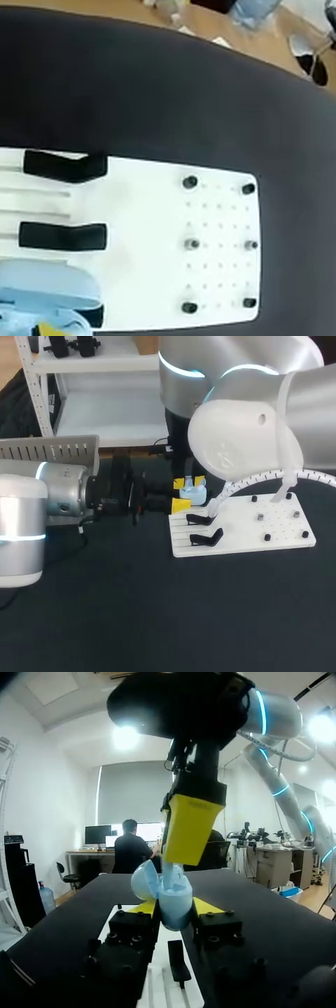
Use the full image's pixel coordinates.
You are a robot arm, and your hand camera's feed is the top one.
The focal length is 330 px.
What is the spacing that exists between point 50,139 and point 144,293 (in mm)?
166

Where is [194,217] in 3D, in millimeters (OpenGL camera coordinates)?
(28, -48, -333)

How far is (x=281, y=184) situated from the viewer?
0.42 metres

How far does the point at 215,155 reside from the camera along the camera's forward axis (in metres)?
0.38

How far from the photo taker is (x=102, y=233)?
0.25m

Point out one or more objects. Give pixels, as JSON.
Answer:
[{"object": "case", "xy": [42, 283]}]

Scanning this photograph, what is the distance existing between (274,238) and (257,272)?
5.2 centimetres

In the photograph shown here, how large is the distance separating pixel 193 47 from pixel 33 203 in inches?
11.41

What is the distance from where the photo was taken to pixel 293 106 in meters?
0.48

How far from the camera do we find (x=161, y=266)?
0.30 meters

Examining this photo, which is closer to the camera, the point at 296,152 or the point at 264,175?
the point at 264,175

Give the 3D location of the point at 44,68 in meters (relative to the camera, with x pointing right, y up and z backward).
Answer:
(-0.119, 0.106, -0.315)

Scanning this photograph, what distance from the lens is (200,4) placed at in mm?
1626

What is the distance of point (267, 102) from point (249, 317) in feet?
0.91

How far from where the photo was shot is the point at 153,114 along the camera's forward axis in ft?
1.16

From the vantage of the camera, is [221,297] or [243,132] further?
[243,132]

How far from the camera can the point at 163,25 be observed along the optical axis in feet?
4.84

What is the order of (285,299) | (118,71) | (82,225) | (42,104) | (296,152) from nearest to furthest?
1. (82,225)
2. (42,104)
3. (118,71)
4. (285,299)
5. (296,152)
